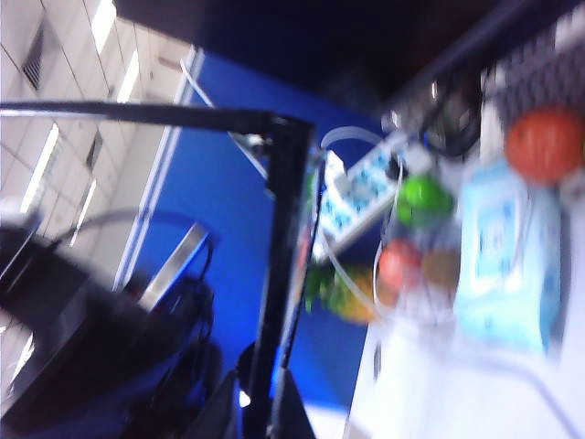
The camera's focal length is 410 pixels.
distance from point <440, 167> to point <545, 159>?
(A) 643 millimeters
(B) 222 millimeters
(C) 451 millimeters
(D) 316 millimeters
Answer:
D
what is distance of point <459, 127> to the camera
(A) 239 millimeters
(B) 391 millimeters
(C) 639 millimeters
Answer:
C
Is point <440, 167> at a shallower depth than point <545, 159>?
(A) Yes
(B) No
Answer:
B
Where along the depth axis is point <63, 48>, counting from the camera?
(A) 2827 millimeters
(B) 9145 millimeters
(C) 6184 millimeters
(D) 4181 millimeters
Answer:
D
